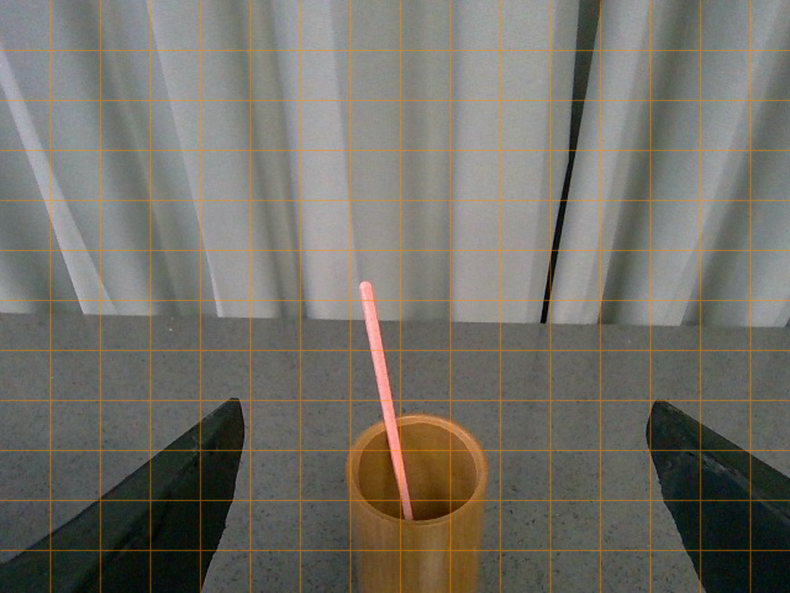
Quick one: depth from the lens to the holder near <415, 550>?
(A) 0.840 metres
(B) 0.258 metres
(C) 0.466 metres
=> (B) 0.258 metres
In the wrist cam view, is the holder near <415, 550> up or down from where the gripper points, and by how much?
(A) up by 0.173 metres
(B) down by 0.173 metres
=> (B) down by 0.173 metres
